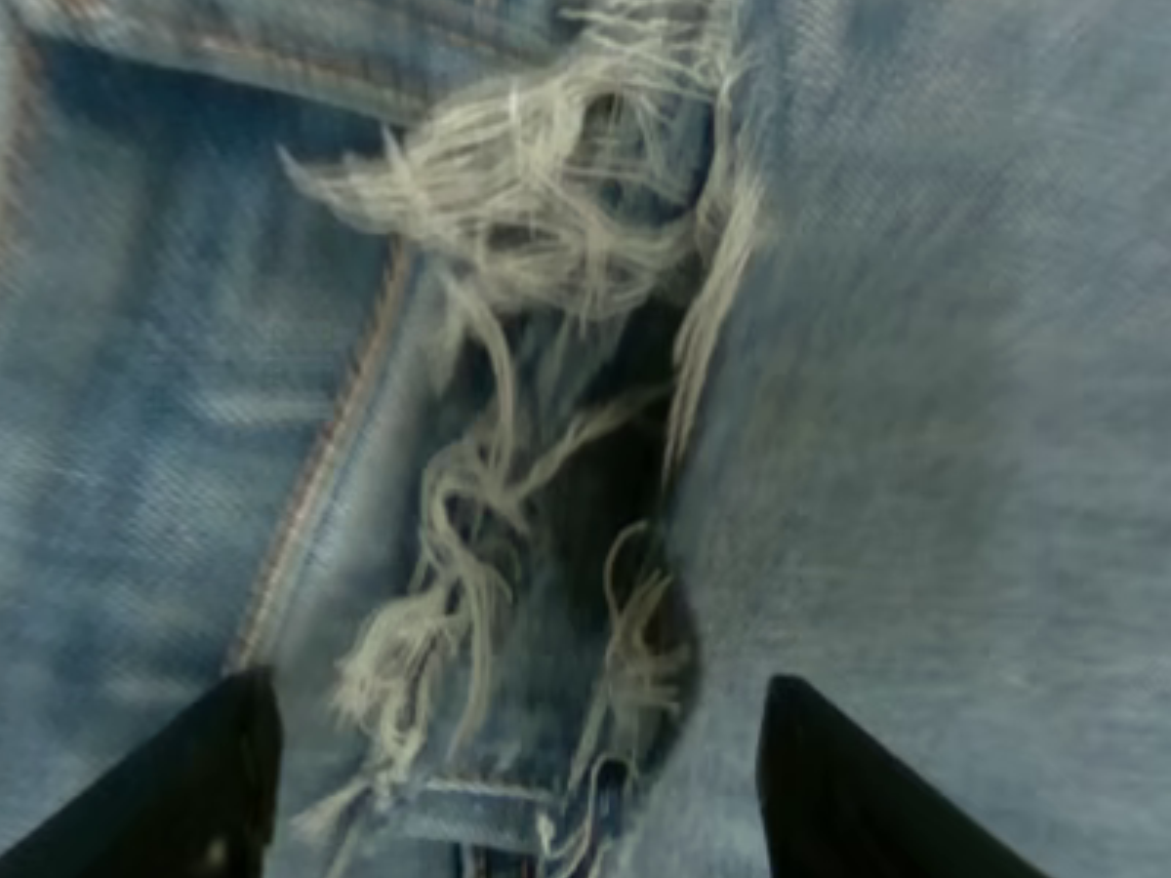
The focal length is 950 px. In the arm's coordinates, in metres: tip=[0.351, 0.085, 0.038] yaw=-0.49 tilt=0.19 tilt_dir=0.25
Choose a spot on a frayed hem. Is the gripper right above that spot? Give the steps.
Frayed hem: at (551, 182)
Spot straight below the gripper: (485, 579)
Error right in the picture ~ 0.009 m
Error up in the picture ~ 0.050 m
Picture right, in the arm's axes = (cos(yaw), sin(yaw)) = (cos(-0.49), sin(-0.49)) = (0.882, -0.471)
Picture up, in the arm's axes = (-sin(yaw), cos(yaw)) = (0.471, 0.882)
Move = error right * picture right + error up * picture up = 0.009 * (0.882, -0.471) + 0.050 * (0.471, 0.882) = (0.031, 0.040) m
Target = tip + move = (0.351, 0.085) + (0.031, 0.040) = (0.382, 0.125) m
Length of the move = sqrt(0.031**2 + 0.040**2) = 0.051 m
Lined up (within 0.02 m)? 0.051 >= 0.02, so no
